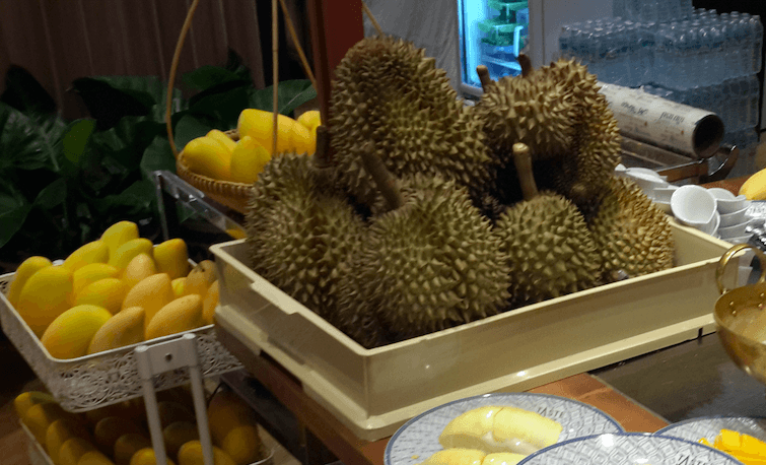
I'm curious how wide the yellow mango at pixel (74, 331) is. 0.08 m
Figure out whether the woven rattan basket at pixel (216, 186) or the cream plastic crate at pixel (470, 346) is nearer the camera. the cream plastic crate
the durian fruit at pixel (300, 229), width 0.16 m
